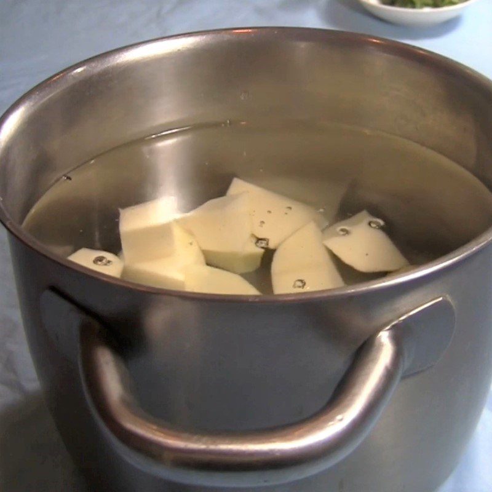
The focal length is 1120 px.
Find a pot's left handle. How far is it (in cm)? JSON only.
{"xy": [257, 444], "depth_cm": 32.2}
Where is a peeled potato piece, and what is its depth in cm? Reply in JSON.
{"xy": [275, 212], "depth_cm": 50.5}
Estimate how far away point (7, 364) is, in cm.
50.1
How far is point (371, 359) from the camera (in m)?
0.341
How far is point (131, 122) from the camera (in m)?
0.517
